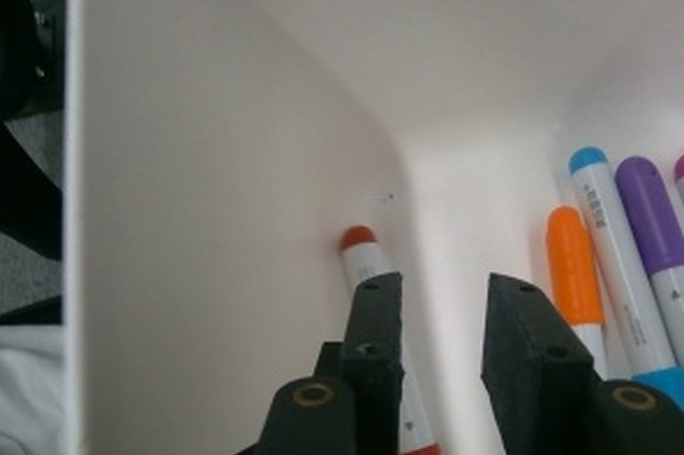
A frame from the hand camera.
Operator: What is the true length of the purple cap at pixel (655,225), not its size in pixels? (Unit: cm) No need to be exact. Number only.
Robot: 4
